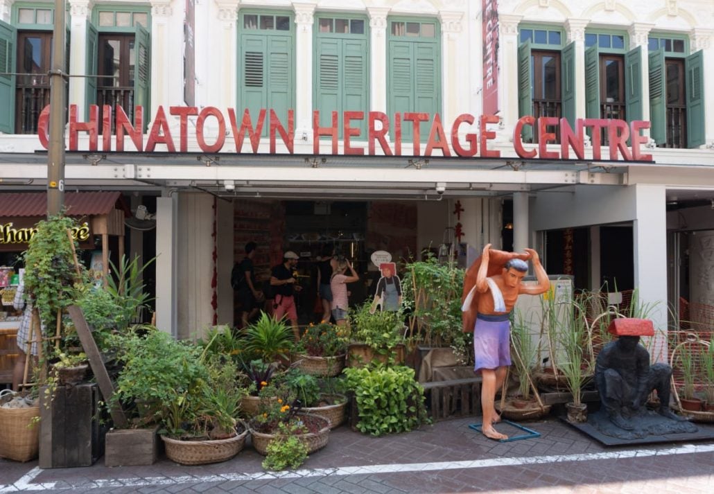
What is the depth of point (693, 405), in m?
5.984
